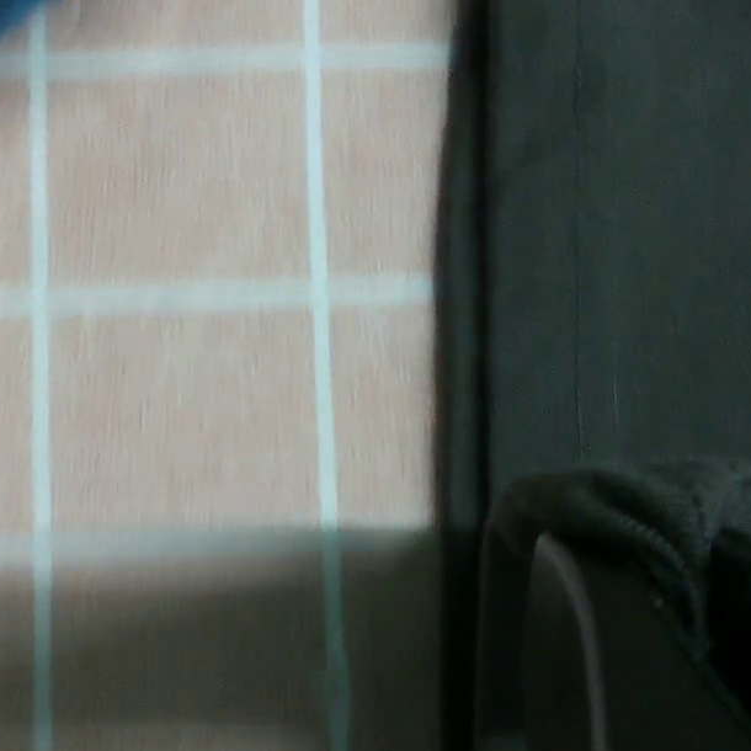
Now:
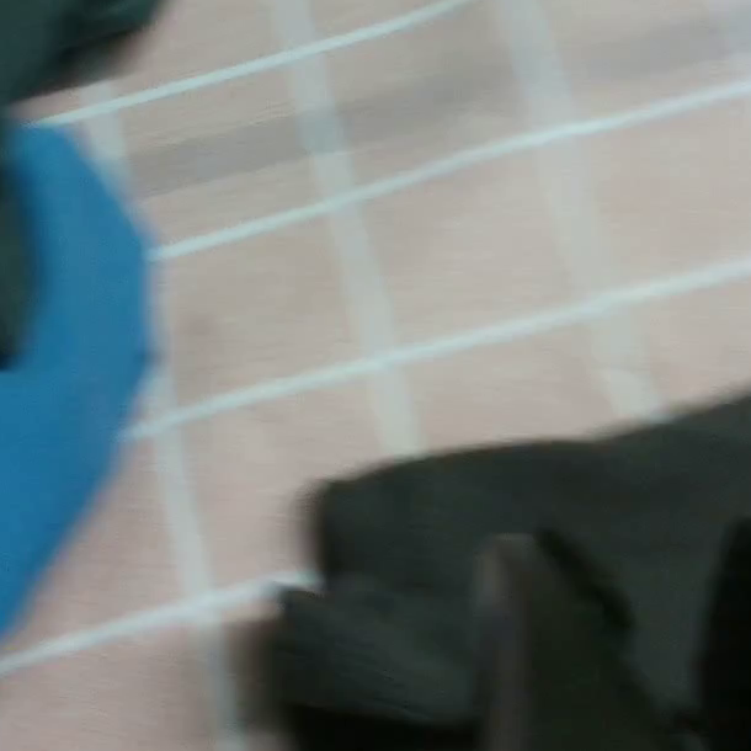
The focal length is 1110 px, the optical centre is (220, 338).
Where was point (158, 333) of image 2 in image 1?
out of view
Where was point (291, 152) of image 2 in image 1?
out of view
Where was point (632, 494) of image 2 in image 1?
out of view
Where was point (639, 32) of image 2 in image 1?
out of view
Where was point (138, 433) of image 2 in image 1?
out of view
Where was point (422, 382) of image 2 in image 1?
out of view
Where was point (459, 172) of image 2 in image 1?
out of view
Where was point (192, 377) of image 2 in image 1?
out of view
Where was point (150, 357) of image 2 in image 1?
out of view
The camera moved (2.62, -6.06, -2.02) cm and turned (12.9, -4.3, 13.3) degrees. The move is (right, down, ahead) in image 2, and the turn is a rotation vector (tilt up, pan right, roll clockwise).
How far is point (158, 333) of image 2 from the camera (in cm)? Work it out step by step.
Match in image 1: out of view, so can't triangulate
Depth ≈ 22.5 cm
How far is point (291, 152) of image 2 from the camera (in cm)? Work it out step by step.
Match in image 1: out of view, so can't triangulate
Depth ≈ 23.4 cm
